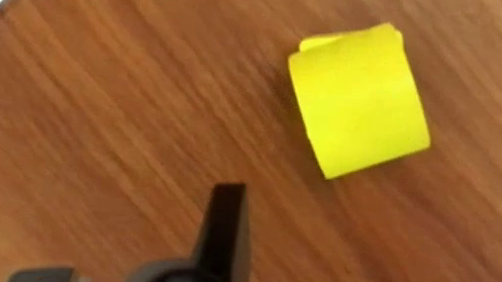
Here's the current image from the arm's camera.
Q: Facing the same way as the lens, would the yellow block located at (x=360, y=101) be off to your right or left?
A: Right.
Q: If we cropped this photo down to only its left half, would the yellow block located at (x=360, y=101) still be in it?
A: No.
